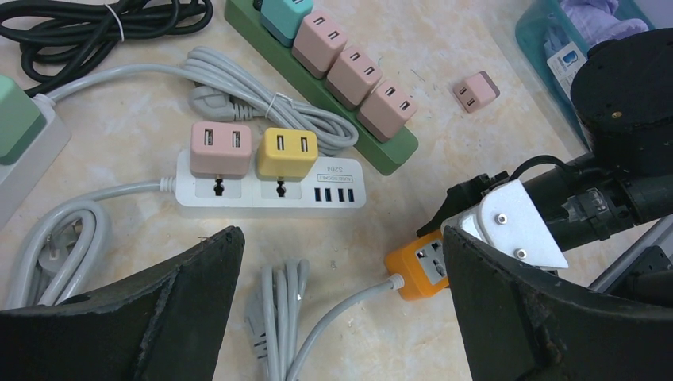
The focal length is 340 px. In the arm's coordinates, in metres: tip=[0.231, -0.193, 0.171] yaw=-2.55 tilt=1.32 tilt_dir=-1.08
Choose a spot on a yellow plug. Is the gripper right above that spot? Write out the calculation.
Yellow plug: pixel (288, 146)
Spot straight below the gripper: (282, 283)
Error right in the picture: about -0.012 m
Error up in the picture: about 0.089 m
Picture right, in the arm's axes = (cos(yaw), sin(yaw)) = (cos(-2.55), sin(-2.55)) = (-0.830, -0.558)
Picture up, in the arm's axes = (-sin(yaw), cos(yaw)) = (0.558, -0.830)
Move = error right * picture right + error up * picture up = -0.012 * (-0.830, -0.558) + 0.089 * (0.558, -0.830) = (0.060, -0.067) m
New position = tip + move = (0.231, -0.193) + (0.060, -0.067) = (0.291, -0.260) m
Distance to move = sqrt(0.060^2 + (-0.067)^2) = 0.090 m
Lined up (within 0.02 m)? 0.090 >= 0.02, so no
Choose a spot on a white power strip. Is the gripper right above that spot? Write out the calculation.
White power strip: pixel (328, 194)
Spot straight below the gripper: (282, 283)
Error right in the picture: about 0.034 m
Error up in the picture: about 0.077 m
Picture right, in the arm's axes = (cos(yaw), sin(yaw)) = (cos(-2.55), sin(-2.55)) = (-0.830, -0.558)
Picture up, in the arm's axes = (-sin(yaw), cos(yaw)) = (0.558, -0.830)
Move = error right * picture right + error up * picture up = 0.034 * (-0.830, -0.558) + 0.077 * (0.558, -0.830) = (0.015, -0.083) m
New position = tip + move = (0.231, -0.193) + (0.015, -0.083) = (0.246, -0.276) m
Distance to move = sqrt(0.015^2 + (-0.083)^2) = 0.084 m
Lined up (within 0.02 m)? 0.084 >= 0.02, so no
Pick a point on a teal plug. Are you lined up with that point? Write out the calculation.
Teal plug: pixel (21, 119)
Spot straight below the gripper: (282, 283)
Error right in the picture: about -0.179 m
Error up in the picture: about 0.085 m
Picture right, in the arm's axes = (cos(yaw), sin(yaw)) = (cos(-2.55), sin(-2.55)) = (-0.830, -0.558)
Picture up, in the arm's axes = (-sin(yaw), cos(yaw)) = (0.558, -0.830)
Move = error right * picture right + error up * picture up = -0.179 * (-0.830, -0.558) + 0.085 * (0.558, -0.830) = (0.196, 0.029) m
New position = tip + move = (0.231, -0.193) + (0.196, 0.029) = (0.427, -0.164) m
Distance to move = sqrt(0.196^2 + 0.029^2) = 0.198 m
Lined up (within 0.02 m)? 0.198 >= 0.02, so no
